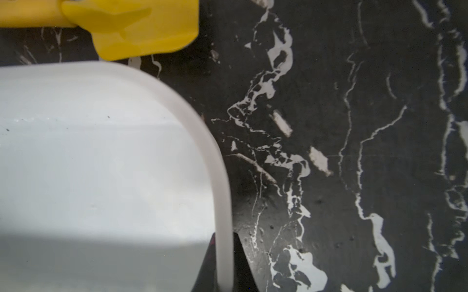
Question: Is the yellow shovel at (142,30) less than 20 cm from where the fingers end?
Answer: yes

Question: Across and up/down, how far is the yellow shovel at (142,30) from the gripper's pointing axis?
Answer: left by 5.6 cm; up by 10.4 cm

